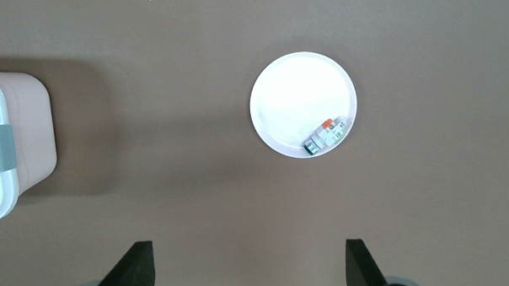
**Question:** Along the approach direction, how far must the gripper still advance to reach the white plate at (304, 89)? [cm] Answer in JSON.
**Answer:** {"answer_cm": 42.1}

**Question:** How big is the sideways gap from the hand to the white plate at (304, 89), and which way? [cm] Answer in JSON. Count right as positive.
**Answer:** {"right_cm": 7.3}

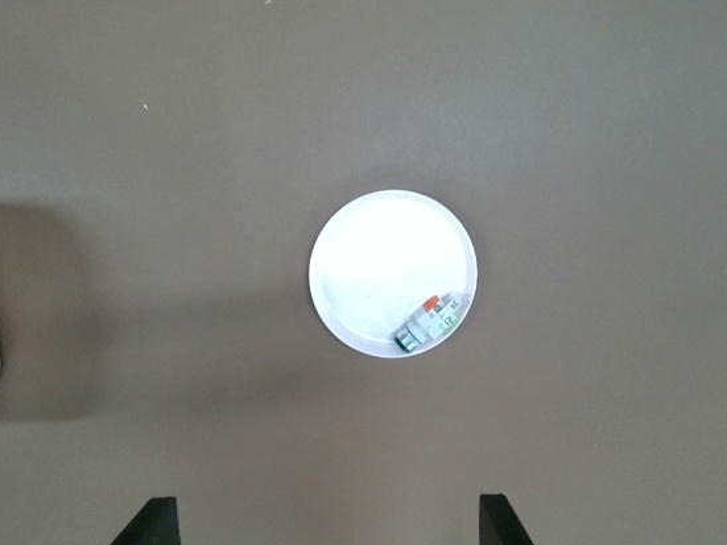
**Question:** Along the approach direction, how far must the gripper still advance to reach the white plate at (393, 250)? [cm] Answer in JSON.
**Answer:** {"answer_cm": 41.8}

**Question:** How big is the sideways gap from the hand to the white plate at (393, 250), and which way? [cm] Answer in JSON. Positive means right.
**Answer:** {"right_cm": 4.9}

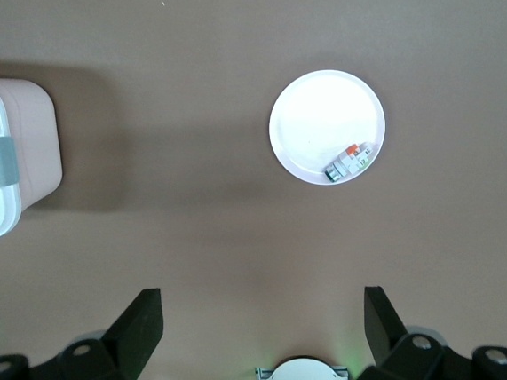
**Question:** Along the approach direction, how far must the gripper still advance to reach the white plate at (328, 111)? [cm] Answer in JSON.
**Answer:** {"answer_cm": 40.6}

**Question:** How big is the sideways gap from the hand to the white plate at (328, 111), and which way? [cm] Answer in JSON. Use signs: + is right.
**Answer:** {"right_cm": 8.4}

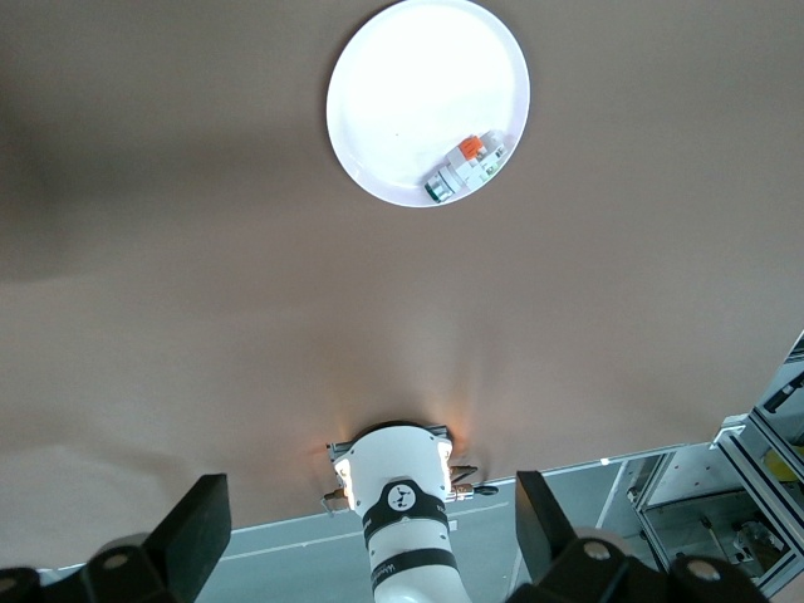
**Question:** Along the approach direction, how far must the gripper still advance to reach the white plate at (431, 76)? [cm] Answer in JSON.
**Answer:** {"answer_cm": 29.2}

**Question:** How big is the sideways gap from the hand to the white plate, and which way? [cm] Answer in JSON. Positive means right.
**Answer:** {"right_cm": 3.7}

